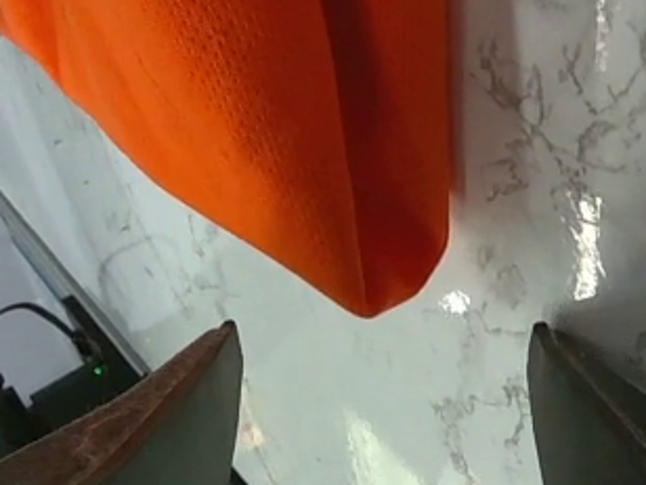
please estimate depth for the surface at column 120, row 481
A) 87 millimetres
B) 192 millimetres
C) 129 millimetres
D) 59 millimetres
A
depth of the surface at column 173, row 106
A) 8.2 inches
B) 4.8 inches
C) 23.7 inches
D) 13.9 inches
B
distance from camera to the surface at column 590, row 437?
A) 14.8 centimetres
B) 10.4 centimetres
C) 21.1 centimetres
B
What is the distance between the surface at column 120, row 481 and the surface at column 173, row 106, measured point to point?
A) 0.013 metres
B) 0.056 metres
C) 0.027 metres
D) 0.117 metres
B
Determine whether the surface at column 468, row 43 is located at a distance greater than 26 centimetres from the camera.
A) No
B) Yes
A
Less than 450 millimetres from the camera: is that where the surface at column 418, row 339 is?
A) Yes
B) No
A
